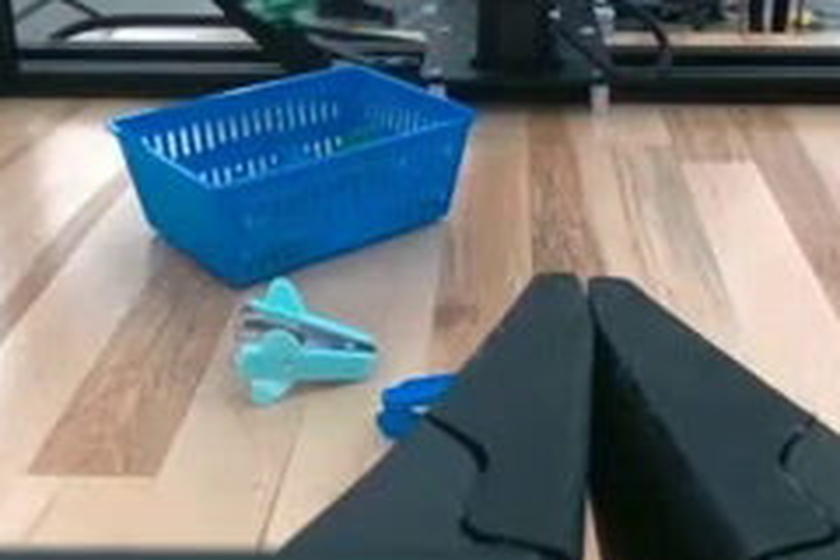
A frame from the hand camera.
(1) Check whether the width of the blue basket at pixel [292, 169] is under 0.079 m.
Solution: No
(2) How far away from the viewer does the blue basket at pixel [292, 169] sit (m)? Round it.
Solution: Around 0.50 m.
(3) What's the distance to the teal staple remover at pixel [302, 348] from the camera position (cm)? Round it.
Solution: It's about 43 cm away.
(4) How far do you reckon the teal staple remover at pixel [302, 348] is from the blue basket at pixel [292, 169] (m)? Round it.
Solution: Close to 0.10 m.
